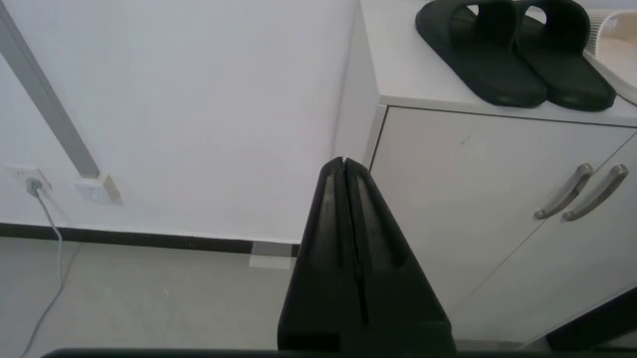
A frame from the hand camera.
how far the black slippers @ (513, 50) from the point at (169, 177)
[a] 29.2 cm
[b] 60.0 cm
b

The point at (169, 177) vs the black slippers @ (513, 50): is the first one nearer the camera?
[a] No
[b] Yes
a

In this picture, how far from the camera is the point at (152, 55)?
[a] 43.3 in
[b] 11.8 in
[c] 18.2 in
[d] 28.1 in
c

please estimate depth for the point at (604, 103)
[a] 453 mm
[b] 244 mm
b

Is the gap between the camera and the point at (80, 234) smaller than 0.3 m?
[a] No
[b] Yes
a

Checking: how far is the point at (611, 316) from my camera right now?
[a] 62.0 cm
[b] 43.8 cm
a

